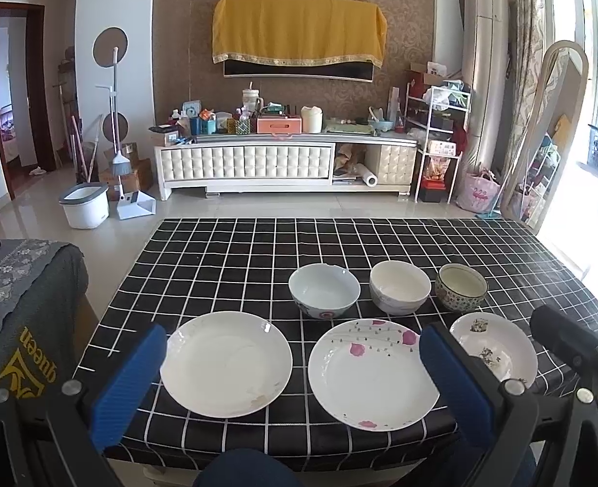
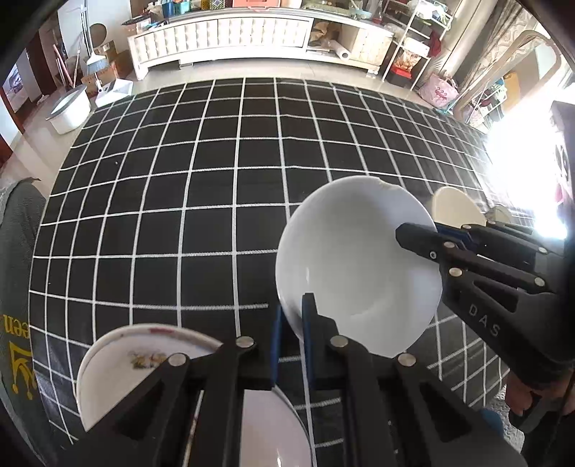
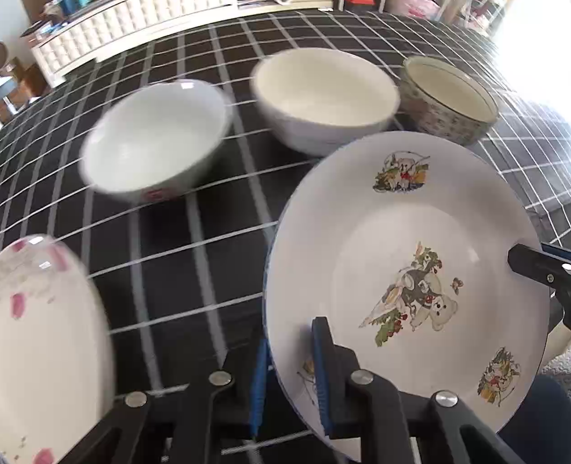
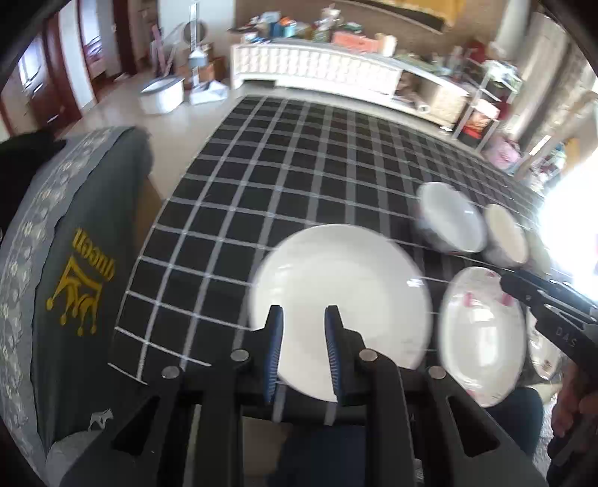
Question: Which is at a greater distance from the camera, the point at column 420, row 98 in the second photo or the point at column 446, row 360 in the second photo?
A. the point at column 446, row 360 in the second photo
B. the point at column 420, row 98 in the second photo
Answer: B

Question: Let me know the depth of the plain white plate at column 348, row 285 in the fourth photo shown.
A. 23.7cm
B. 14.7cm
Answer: A

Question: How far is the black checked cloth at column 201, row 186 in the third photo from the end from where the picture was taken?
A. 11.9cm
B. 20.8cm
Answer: B

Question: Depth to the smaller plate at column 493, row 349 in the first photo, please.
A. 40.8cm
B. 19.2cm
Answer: A

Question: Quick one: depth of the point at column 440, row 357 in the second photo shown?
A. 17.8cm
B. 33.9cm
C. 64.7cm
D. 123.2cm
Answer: A

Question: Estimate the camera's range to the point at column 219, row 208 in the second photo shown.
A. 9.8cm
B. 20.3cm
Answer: B

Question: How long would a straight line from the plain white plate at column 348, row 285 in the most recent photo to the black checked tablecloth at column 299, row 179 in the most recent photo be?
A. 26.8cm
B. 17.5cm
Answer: B

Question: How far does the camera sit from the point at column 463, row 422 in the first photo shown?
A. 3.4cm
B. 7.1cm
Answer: B

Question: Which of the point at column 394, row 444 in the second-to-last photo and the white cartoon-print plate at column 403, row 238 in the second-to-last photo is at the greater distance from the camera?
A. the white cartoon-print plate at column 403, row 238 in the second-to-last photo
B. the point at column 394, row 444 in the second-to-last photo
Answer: A

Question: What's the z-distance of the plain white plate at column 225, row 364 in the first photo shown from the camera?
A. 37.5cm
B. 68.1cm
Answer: A

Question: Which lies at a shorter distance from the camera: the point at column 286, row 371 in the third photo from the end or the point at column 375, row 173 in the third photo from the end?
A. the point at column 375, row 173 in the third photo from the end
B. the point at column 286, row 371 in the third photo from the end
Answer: B

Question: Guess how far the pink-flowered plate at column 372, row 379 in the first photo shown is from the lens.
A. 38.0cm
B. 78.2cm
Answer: A

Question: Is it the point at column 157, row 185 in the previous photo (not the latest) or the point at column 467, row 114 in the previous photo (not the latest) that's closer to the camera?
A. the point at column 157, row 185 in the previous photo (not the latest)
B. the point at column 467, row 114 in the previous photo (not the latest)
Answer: A

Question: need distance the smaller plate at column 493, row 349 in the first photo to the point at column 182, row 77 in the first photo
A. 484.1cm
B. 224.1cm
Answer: B

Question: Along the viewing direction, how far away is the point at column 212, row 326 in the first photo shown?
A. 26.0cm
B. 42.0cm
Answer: B

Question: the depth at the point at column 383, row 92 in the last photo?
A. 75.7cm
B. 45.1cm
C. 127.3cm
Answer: C

